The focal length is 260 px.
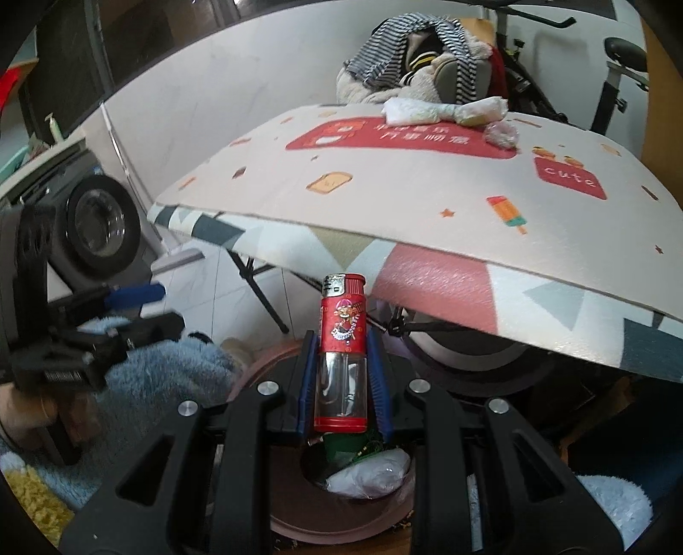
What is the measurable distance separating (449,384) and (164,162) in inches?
56.45

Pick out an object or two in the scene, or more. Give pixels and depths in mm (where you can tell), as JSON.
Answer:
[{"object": "upright red lighter", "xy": [344, 325], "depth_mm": 125}, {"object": "washing machine", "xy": [98, 222]}]

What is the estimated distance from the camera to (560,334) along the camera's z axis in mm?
111

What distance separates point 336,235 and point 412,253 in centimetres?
6.5

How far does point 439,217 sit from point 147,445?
0.720ft

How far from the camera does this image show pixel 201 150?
1.04 metres

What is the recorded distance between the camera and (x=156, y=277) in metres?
1.16

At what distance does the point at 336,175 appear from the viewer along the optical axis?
0.29m

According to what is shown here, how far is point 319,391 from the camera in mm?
108

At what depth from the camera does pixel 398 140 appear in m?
0.34

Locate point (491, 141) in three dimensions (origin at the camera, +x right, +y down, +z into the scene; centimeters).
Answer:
(20.1, -17.8, 28.0)

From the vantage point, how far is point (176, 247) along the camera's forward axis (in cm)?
126.9

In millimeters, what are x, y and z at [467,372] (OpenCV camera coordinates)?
(207, 162, 378)

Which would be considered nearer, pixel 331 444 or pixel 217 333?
pixel 331 444

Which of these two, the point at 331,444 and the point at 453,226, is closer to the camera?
the point at 453,226

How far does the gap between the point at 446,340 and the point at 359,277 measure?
1.145ft

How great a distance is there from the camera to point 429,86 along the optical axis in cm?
58.3

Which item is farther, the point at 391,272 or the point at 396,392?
the point at 391,272
